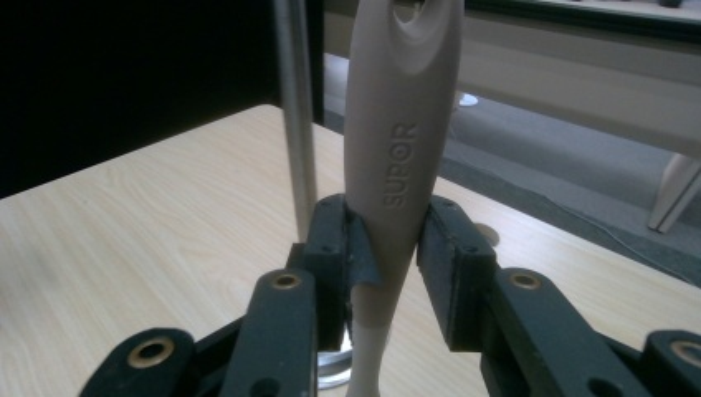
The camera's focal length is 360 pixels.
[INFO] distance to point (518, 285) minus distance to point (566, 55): -127.2 cm
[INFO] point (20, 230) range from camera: 46.3 cm
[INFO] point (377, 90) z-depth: 7.6 cm
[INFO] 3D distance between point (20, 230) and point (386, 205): 57.6 cm
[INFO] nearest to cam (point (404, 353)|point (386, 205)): point (386, 205)
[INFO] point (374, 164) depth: 8.5 cm
